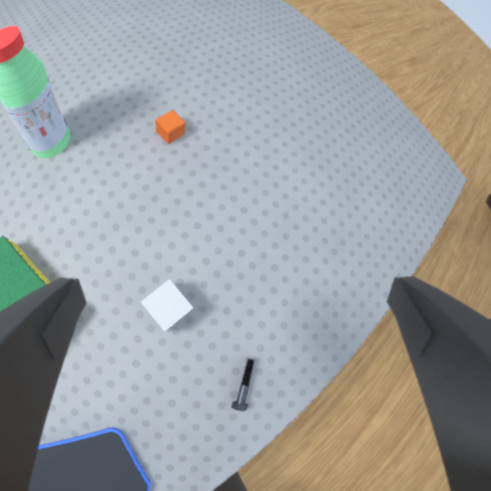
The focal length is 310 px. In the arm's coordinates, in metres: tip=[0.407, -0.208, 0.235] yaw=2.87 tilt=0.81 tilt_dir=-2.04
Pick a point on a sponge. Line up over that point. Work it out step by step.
Sponge: pixel (3, 277)
Spot straight below the gripper: (195, 315)
Gap right in the picture ≈ -0.170 m
Gap up in the picture ≈ 0.016 m
Picture right, in the arm's axes = (cos(yaw), sin(yaw)) = (cos(2.87), sin(2.87)) = (-0.963, 0.268)
Picture up, in the arm's axes = (-sin(yaw), cos(yaw)) = (-0.268, -0.963)
Move = gap right × picture right + gap up × picture up = -0.170 × (-0.963, 0.268) + 0.016 × (-0.268, -0.963) = (0.159, -0.061) m
Target = tip + move = (0.407, -0.208) + (0.159, -0.061) = (0.566, -0.269) m
Length of the move = √(0.159² + (-0.061)²) = 0.170 m
Lined up before the move (within 0.02 m)? 0.170 ≥ 0.02, so no
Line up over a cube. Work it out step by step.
Cube: pixel (170, 127)
Spot straight below the gripper: (195, 315)
Gap right in the picture ≈ -0.035 m
Gap up in the picture ≈ 0.176 m
Picture right, in the arm's axes = (cos(yaw), sin(yaw)) = (cos(2.87), sin(2.87)) = (-0.963, 0.268)
Picture up, in the arm's axes = (-sin(yaw), cos(yaw)) = (-0.268, -0.963)
Move = gap right × picture right + gap up × picture up = -0.035 × (-0.963, 0.268) + 0.176 × (-0.268, -0.963) = (-0.013, -0.179) m
Target = tip + move = (0.407, -0.208) + (-0.013, -0.179) = (0.394, -0.387) m
Length of the move = √((-0.013)² + (-0.179)²) = 0.179 m
Lined up before the move (within 0.02 m)? 0.179 ≥ 0.02, so no
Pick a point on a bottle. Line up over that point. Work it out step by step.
Bottle: pixel (26, 93)
Spot straight below the gripper: (195, 315)
Gap right in the picture ≈ -0.154 m
Gap up in the picture ≈ 0.152 m
Picture right, in the arm's axes = (cos(yaw), sin(yaw)) = (cos(2.87), sin(2.87)) = (-0.963, 0.268)
Picture up, in the arm's axes = (-sin(yaw), cos(yaw)) = (-0.268, -0.963)
Move = gap right × picture right + gap up × picture up = -0.154 × (-0.963, 0.268) + 0.152 × (-0.268, -0.963) = (0.108, -0.188) m
Target = tip + move = (0.407, -0.208) + (0.108, -0.188) = (0.515, -0.396) m
Length of the move = √(0.108² + (-0.188)²) = 0.217 m
Lined up before the move (within 0.02 m)? 0.217 ≥ 0.02, so no
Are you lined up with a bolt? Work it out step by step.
Bolt: pixel (243, 388)
Spot straight below the gripper: (195, 315)
Gap right in the picture ≈ 0.040 m
Gap up in the picture ≈ -0.064 m
Picture right, in the arm's axes = (cos(yaw), sin(yaw)) = (cos(2.87), sin(2.87)) = (-0.963, 0.268)
Picture up, in the arm's axes = (-sin(yaw), cos(yaw)) = (-0.268, -0.963)
Move = gap right × picture right + gap up × picture up = 0.040 × (-0.963, 0.268) + (-0.064) × (-0.268, -0.963) = (-0.021, 0.072) m
Target = tip + move = (0.407, -0.208) + (-0.021, 0.072) = (0.386, -0.136) m
Length of the move = √((-0.021)² + 0.072²) = 0.075 m
Lined up (within 0.02 m)? 0.075 ≥ 0.02, so no
